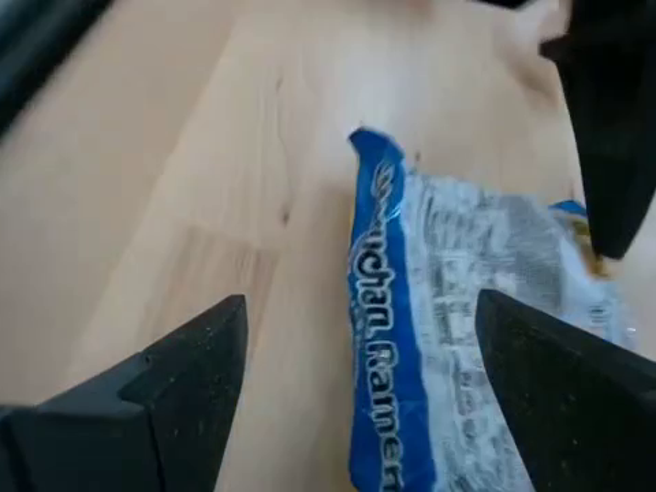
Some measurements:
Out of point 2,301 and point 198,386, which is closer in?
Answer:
Point 198,386
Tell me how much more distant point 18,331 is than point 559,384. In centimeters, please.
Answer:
About 3.6 centimeters
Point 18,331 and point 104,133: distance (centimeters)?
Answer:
About 7.1 centimeters
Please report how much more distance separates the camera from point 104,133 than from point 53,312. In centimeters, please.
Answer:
About 3.2 centimeters
